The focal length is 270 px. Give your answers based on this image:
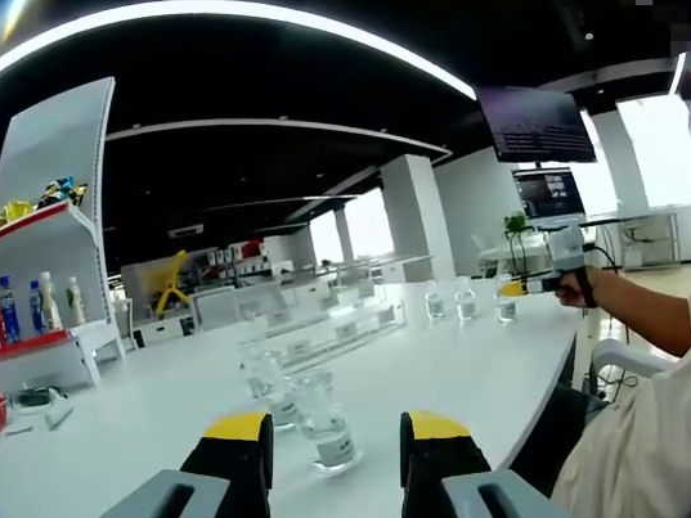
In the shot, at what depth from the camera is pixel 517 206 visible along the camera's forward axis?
427.2 centimetres

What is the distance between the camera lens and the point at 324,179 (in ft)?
16.899

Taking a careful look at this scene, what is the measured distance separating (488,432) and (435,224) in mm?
4855

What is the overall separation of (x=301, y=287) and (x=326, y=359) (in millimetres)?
2350

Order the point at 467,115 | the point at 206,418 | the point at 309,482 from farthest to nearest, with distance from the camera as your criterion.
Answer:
1. the point at 467,115
2. the point at 206,418
3. the point at 309,482

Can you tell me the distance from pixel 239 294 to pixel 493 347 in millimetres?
1175

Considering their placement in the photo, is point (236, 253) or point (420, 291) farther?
point (236, 253)

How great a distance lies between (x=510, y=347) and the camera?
0.351m

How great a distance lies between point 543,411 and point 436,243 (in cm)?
471.8

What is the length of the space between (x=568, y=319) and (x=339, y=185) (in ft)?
16.775

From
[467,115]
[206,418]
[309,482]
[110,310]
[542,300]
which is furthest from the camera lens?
[467,115]

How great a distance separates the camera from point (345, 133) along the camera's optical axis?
3.701 meters

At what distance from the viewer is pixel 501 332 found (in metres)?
0.424

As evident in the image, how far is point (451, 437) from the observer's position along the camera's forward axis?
0.249 ft

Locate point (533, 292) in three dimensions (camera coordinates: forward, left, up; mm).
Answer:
(402, -339, -52)

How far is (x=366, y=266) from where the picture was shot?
10.452 feet

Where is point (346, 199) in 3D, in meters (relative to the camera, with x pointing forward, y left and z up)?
(5.572, -0.031, 1.231)

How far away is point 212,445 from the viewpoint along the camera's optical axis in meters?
0.067

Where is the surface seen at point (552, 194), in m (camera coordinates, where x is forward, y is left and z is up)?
(0.869, -0.862, 0.288)

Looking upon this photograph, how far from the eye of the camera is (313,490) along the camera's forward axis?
0.544 feet

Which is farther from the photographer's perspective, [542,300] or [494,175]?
[494,175]

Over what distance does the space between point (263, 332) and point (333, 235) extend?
4.918 m

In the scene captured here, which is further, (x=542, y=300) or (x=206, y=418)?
(x=542, y=300)
